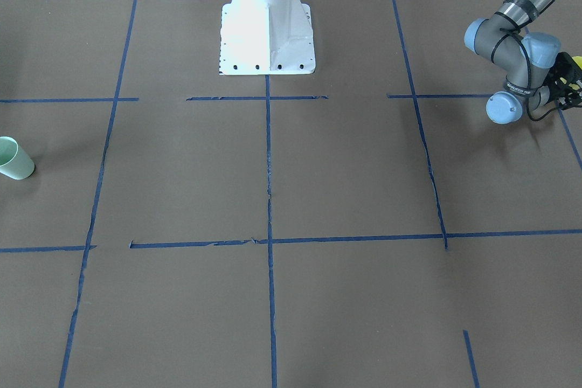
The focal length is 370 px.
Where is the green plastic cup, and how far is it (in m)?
(4, 154), 0.850 m
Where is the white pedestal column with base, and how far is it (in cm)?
(257, 37), 100.0 cm
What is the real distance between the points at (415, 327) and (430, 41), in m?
0.825
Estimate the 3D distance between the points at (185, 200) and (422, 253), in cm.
55.8
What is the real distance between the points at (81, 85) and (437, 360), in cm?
108.3
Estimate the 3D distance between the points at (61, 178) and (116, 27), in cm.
48.8
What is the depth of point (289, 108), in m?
0.982
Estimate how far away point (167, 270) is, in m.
0.802
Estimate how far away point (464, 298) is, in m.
0.806
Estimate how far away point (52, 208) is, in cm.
84.5
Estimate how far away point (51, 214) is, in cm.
84.1
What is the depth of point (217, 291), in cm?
78.5
